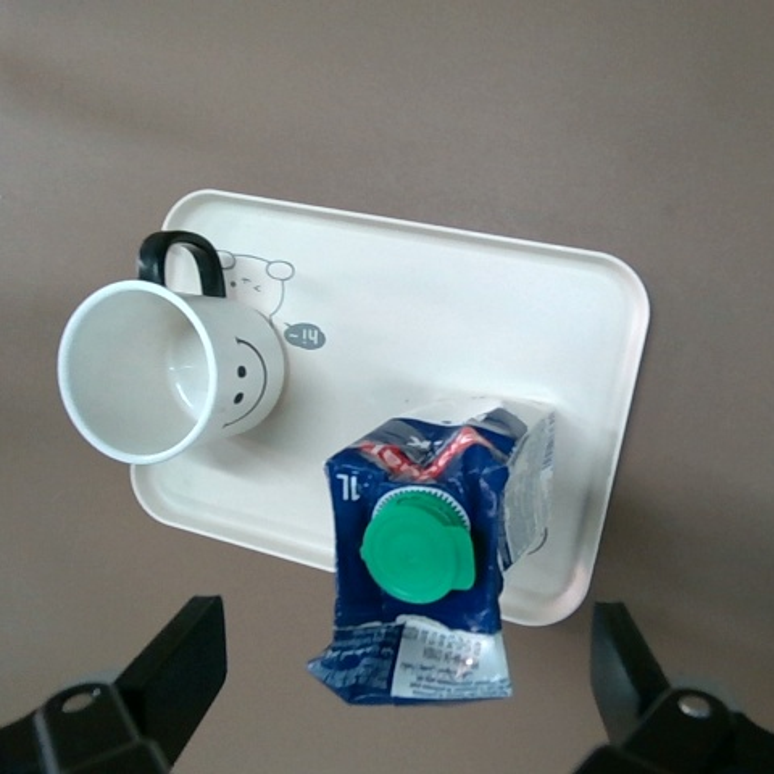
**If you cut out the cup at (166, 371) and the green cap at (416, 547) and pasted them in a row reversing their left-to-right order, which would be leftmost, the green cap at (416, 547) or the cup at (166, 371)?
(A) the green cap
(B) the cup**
(A)

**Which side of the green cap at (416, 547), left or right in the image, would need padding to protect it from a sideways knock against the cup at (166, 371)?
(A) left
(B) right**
(A)

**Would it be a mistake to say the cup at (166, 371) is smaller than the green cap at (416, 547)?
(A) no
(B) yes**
(B)

